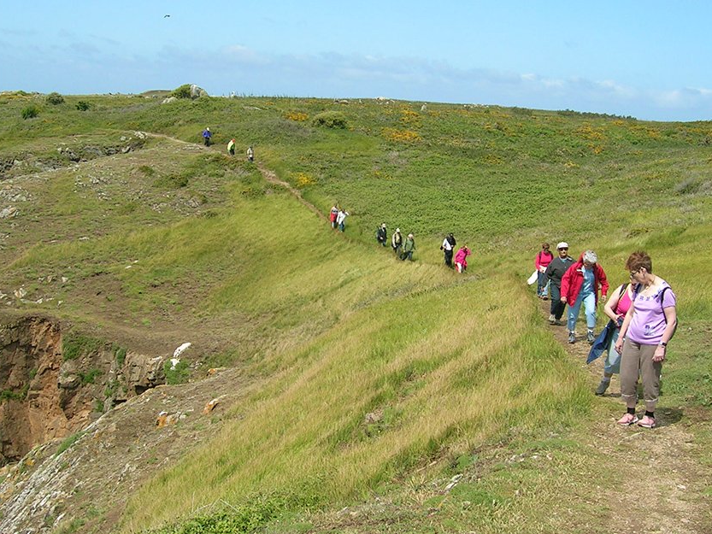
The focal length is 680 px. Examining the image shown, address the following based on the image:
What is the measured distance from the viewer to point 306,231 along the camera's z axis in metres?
39.7

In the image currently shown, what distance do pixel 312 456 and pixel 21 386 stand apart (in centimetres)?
2267

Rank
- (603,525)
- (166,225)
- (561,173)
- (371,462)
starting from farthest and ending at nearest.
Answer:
1. (561,173)
2. (166,225)
3. (371,462)
4. (603,525)

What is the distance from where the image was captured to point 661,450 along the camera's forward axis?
897cm

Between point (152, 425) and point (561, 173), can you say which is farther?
point (561, 173)

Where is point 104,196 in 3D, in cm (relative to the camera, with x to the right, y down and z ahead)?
(-1721, -486, 4646)

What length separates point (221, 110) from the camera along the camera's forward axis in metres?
73.3

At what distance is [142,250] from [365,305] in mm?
18137

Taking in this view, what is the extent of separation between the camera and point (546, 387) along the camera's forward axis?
1104cm

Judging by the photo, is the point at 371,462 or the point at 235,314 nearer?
the point at 371,462

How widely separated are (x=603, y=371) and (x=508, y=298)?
225 inches

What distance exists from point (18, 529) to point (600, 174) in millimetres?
51199

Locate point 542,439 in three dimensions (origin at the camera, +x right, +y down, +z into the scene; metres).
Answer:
(2.59, 2.40, 9.39)

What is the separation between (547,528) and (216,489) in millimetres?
7231

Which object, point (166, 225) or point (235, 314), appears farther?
point (166, 225)

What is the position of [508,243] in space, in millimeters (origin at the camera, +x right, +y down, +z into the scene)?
(7555, -1145, 33501)

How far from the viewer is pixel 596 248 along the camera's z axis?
28666 mm

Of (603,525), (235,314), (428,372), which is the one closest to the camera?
(603,525)

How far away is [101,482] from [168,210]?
98.9 feet

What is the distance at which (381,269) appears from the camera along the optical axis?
103 feet

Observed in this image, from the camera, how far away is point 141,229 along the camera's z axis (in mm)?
41893

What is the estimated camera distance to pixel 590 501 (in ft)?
24.9

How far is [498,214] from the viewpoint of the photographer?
1615 inches
